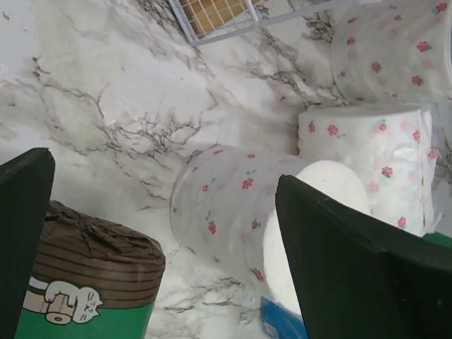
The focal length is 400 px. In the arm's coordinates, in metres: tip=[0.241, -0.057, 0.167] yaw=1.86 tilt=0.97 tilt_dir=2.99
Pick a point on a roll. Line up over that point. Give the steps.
Roll: at (222, 216)
Going straight down, the gripper lands at: (53, 156)
Gap right in the image ≈ 0.099 m
Gap up in the image ≈ -0.043 m
Image right, in the arm's axes = (cos(yaw), sin(yaw)) = (cos(1.86), sin(1.86)) = (-0.285, 0.958)
Image up, in the arm's axes = (-sin(yaw), cos(yaw)) = (-0.958, -0.285)
Move = gap right * image right + gap up * image up = 0.099 * (-0.285, 0.958) + (-0.043) * (-0.958, -0.285) = (0.013, 0.107) m
Target = tip + move = (0.241, -0.057) + (0.013, 0.107) = (0.254, 0.050) m
Length of the move = sqrt(0.013^2 + 0.107^2) = 0.108 m
Lined up to begin with (within 0.02 m)? 0.108 >= 0.02, so no
